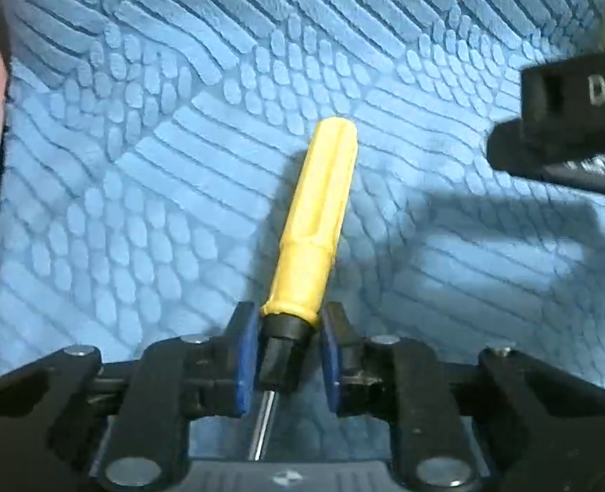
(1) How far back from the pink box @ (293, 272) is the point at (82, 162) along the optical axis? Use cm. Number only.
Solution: not found
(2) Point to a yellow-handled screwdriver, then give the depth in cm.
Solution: (311, 215), 18.2 centimeters
